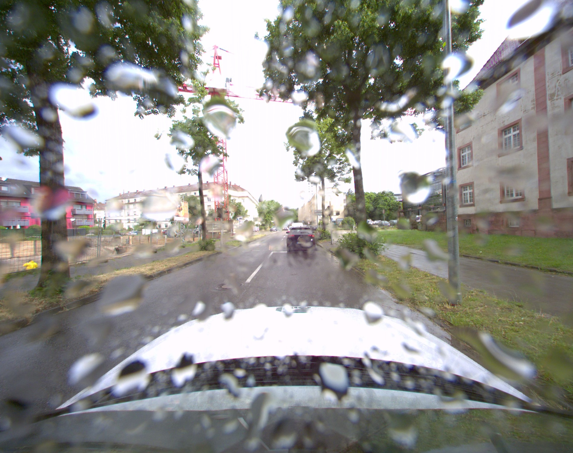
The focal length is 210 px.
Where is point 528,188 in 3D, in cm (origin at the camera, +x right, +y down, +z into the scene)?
(1525, -234, 1373)

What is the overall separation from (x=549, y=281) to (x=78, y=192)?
77905 millimetres

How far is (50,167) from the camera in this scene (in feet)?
16.3

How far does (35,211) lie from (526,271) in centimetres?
7451

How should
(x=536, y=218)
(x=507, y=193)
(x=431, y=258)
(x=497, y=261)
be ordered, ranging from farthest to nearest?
(x=507, y=193) > (x=536, y=218) > (x=431, y=258) > (x=497, y=261)

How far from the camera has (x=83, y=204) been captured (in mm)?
55258

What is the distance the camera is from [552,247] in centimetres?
744

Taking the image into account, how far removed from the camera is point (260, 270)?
749cm

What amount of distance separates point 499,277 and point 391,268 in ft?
7.71

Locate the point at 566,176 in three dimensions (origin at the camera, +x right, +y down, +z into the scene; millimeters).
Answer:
(15215, -2649, 11835)

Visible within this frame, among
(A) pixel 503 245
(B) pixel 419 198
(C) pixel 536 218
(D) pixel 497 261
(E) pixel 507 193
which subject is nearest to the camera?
(D) pixel 497 261

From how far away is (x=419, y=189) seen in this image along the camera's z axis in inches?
3105

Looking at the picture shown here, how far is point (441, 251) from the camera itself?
30.1ft

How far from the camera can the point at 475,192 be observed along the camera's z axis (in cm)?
1766

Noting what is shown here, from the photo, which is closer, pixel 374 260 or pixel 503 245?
pixel 374 260

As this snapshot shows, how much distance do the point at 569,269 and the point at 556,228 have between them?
37.5 feet

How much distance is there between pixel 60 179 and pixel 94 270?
4.32m

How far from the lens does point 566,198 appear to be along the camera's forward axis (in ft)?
38.8

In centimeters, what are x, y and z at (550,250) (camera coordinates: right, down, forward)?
(879, 85, 726)

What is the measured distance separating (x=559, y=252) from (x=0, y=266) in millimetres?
47738

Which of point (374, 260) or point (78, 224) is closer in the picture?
point (374, 260)

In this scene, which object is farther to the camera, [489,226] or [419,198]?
[419,198]

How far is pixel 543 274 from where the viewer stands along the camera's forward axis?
17.0 feet
